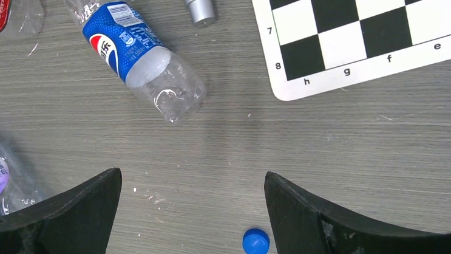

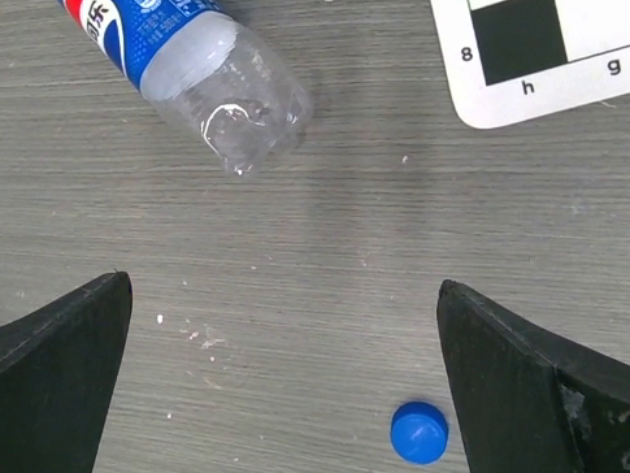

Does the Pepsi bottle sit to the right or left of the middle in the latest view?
left
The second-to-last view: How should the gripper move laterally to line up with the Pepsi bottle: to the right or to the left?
left
